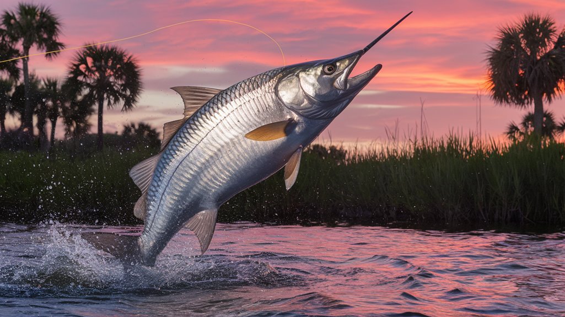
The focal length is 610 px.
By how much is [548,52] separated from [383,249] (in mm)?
32252

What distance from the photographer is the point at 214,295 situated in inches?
198

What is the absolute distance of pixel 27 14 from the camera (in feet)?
125

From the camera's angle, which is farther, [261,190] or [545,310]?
[261,190]

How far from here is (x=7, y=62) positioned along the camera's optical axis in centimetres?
3619

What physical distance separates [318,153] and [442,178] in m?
5.77

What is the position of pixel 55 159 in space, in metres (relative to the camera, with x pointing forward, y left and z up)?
(16.88, 6.32, -0.03)

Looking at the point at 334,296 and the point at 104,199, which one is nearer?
the point at 334,296

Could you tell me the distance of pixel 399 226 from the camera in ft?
33.2

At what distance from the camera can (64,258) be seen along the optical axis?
6504mm

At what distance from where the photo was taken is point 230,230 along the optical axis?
31.5 feet

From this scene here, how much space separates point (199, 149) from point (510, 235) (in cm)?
616

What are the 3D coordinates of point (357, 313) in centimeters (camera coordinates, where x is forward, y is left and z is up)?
(424, -52, -109)

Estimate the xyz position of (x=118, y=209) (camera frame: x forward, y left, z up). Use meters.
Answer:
(12.77, 3.46, -1.08)

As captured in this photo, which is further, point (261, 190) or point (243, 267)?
point (261, 190)

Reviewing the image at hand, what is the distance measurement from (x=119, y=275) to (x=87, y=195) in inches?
315

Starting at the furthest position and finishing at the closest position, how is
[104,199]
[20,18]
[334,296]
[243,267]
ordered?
[20,18], [104,199], [243,267], [334,296]

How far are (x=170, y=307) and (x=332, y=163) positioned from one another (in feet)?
29.9

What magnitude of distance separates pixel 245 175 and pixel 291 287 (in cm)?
166

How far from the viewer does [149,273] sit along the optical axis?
566 centimetres

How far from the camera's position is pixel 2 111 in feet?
135

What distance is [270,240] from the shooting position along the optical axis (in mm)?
8328

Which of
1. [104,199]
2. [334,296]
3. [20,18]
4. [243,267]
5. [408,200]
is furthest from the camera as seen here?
[20,18]
